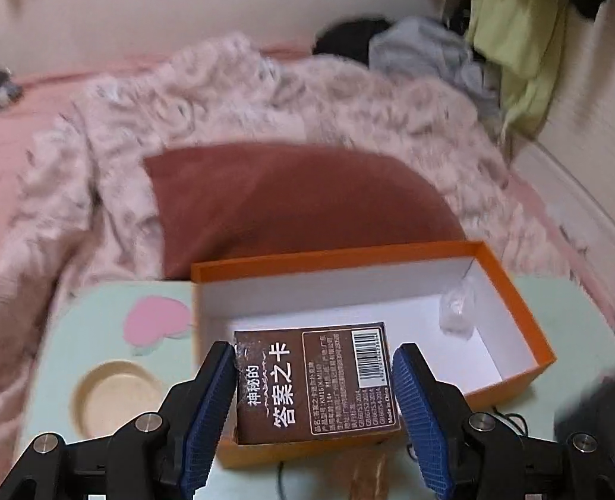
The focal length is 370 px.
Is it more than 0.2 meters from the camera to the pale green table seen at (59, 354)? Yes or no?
Yes
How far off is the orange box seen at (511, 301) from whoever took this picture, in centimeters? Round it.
26
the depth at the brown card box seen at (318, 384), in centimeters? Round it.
11
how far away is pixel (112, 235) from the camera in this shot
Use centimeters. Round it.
49
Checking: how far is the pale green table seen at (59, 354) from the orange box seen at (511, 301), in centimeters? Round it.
38
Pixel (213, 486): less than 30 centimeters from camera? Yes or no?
Yes
